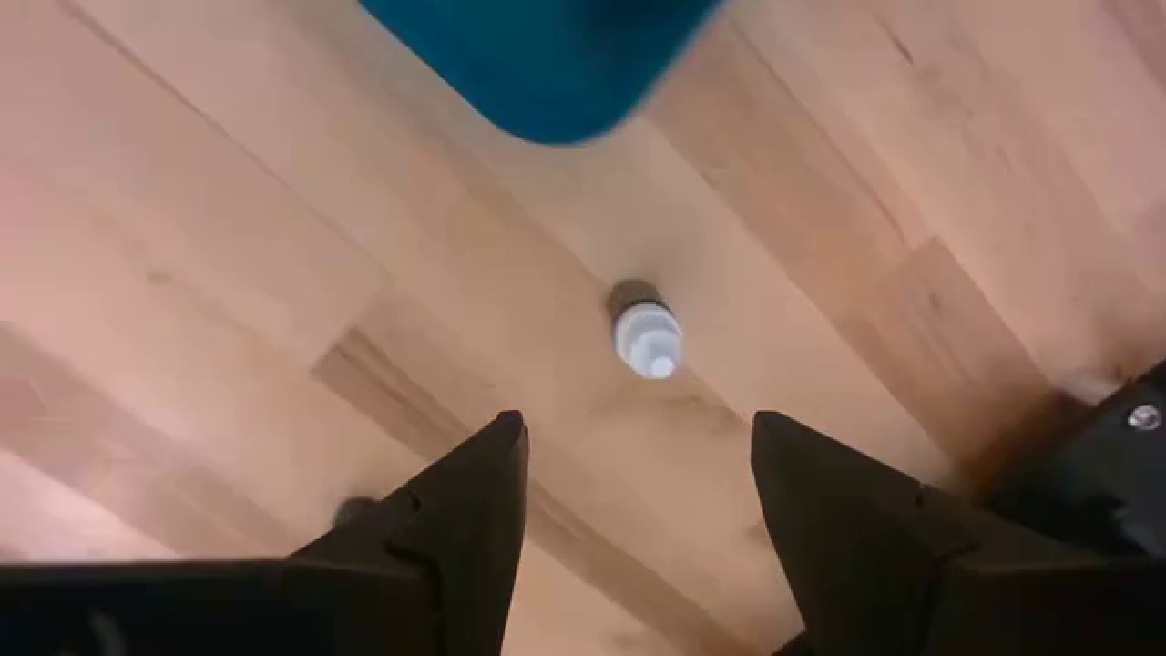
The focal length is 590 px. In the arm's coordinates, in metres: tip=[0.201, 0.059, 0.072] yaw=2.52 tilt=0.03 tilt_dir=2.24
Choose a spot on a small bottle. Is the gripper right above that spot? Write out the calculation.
Small bottle: pixel (645, 328)
Spot straight below the gripper: (609, 294)
Error right in the picture ≈ 0.009 m
Error up in the picture ≈ -0.004 m
Picture right, in the arm's axes = (cos(yaw), sin(yaw)) = (cos(2.52), sin(2.52)) = (-0.813, 0.582)
Picture up, in the arm's axes = (-sin(yaw), cos(yaw)) = (-0.582, -0.813)
Move = error right · picture right + error up · picture up = 0.009 · (-0.813, 0.582) + (-0.004) · (-0.582, -0.813) = (-0.005, 0.008) m
Goal = tip + move = (0.201, 0.059) + (-0.005, 0.008) = (0.196, 0.067) m
Distance to move = √((-0.005)² + 0.008²) = 0.009 m
Lined up (within 0.02 m)? 0.009 < 0.02, so yes
